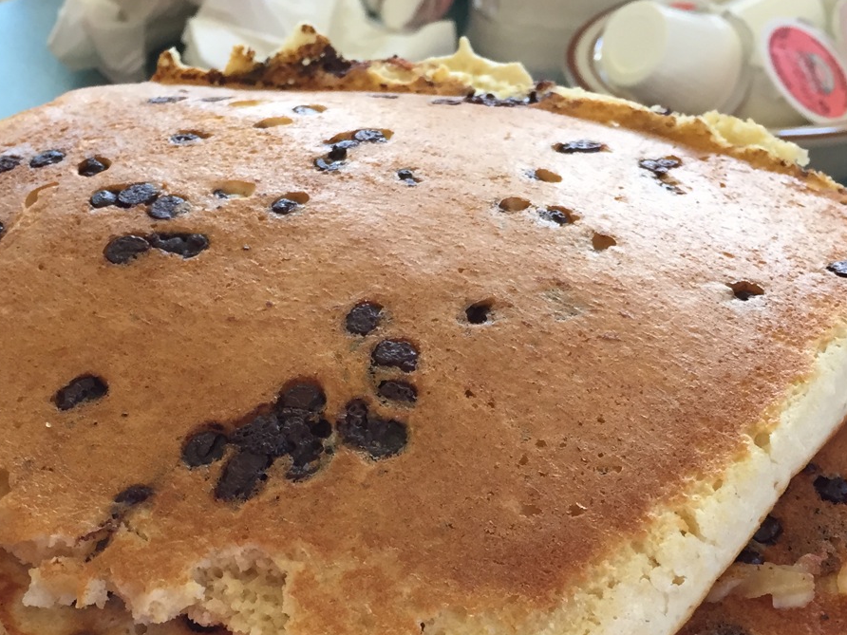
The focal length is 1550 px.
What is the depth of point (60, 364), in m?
0.30
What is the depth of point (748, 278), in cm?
30.8
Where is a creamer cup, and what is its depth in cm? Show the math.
Pixel: (673, 58)
Edges: (603, 39), (743, 74)
Apparent size = sqrt((743 - 603)**2 + (74 - 39)**2) = 144 px
Physical size ~ 4.3 cm
Depth = focal length * physical size / apparent size = 1550 * 4.3 / 144 = 46.3 cm
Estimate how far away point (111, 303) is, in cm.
30.6
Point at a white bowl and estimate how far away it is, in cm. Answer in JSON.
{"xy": [813, 138], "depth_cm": 43.1}
